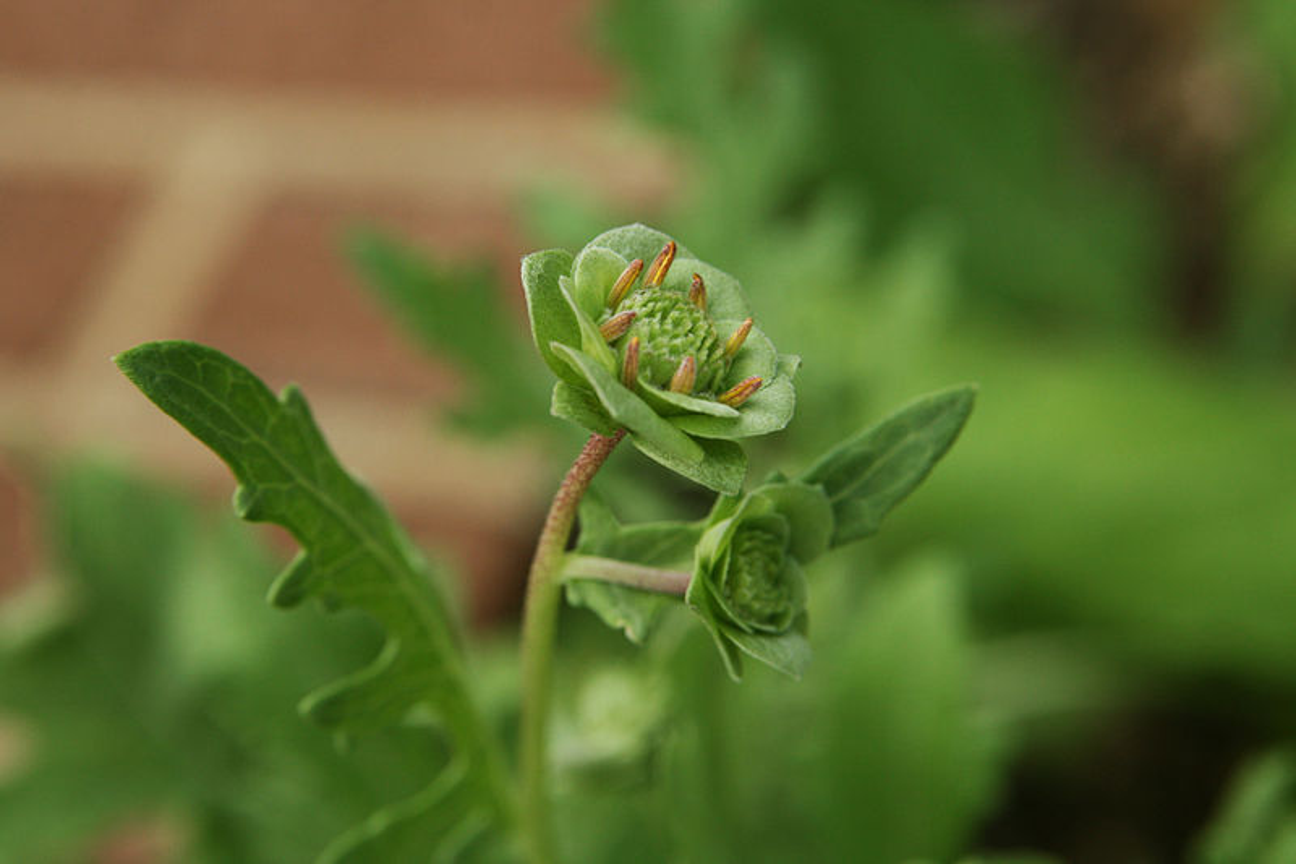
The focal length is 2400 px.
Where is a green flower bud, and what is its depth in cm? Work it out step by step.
Pixel: (658, 352)
Opposite edges: (532, 255), (765, 433)
Size in pixels = √((765 - 532)² + (433 - 255)²) = 293 px
Actual size ≈ 1.9 cm
Distance from the camera = focal length × actual size / size in pixels = 2400 × 1.9 / 293 = 15.6 cm
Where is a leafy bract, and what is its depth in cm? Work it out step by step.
Pixel: (339, 581)
Opposite edges: (188, 342), (480, 829)
Size in pixels = √((480 - 188)² + (829 - 342)²) = 568 px
Actual size ≈ 4.2 cm
Distance from the camera = focal length × actual size / size in pixels = 2400 × 4.2 / 568 = 17.7 cm
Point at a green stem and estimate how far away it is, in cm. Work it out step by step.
Pixel: (545, 647)
Opposite edges: (532, 861), (590, 436)
Size in pixels = √((590 - 532)² + (861 - 436)²) = 429 px
Actual size ≈ 3.1 cm
Distance from the camera = focal length × actual size / size in pixels = 2400 × 3.1 / 429 = 17.3 cm
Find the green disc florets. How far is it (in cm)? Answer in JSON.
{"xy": [673, 339], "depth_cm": 15.6}
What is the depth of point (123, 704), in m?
0.27
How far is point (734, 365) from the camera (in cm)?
16.0
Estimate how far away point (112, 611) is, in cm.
27.0
